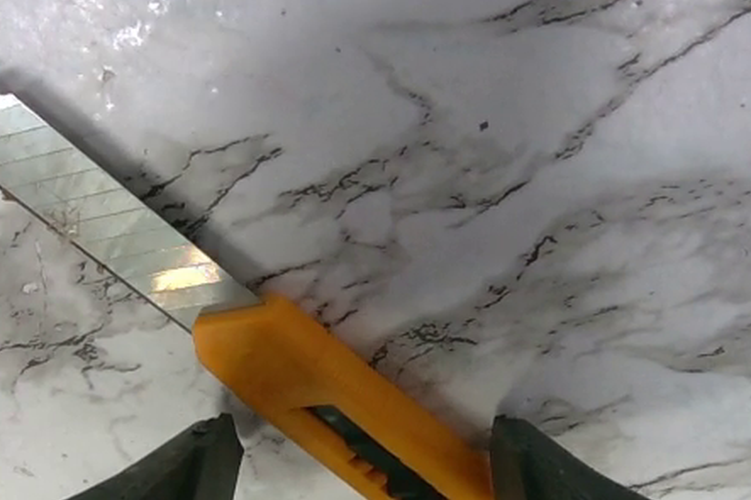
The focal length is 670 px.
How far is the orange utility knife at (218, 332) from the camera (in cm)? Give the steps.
True size ≈ 1.7 cm
Endpoints: (199, 358), (252, 291)
Size in the image = √((252 - 199)² + (358 - 291)²) = 85 px
Distance from the camera = focal length × true size / size in the image = 670 × 1.7 / 85 = 13.4 cm
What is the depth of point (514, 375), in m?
0.140
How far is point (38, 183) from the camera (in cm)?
12.1
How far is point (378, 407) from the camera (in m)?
0.137
